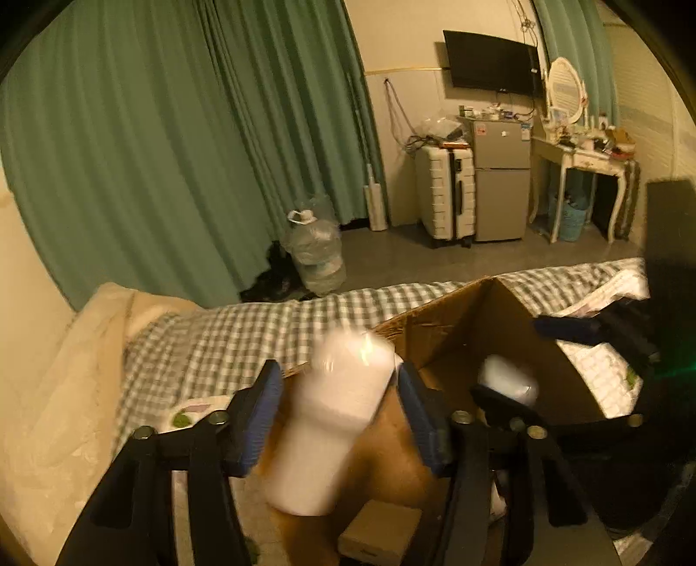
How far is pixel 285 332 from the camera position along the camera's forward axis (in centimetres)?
35.3

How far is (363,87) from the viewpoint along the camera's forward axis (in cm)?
137.1

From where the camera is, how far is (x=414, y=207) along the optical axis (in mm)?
1877

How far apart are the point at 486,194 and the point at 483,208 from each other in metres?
0.096

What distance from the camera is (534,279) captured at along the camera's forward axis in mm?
319

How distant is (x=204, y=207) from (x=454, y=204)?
4.625ft

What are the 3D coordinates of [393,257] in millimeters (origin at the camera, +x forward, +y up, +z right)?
(1704, 262, 357)

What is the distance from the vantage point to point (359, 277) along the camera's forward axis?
1629 mm

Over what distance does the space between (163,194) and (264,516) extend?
1198 millimetres

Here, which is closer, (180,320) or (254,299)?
(180,320)

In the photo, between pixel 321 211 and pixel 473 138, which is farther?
pixel 321 211

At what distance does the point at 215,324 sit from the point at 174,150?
110.9 centimetres

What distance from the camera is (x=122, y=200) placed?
2.357ft

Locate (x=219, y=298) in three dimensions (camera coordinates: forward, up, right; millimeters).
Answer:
(1306, 0, -619)

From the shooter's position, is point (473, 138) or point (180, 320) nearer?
point (180, 320)

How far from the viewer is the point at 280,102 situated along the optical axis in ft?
4.907

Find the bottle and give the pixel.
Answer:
(335,418)

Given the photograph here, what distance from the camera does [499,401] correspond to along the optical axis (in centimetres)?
11.6
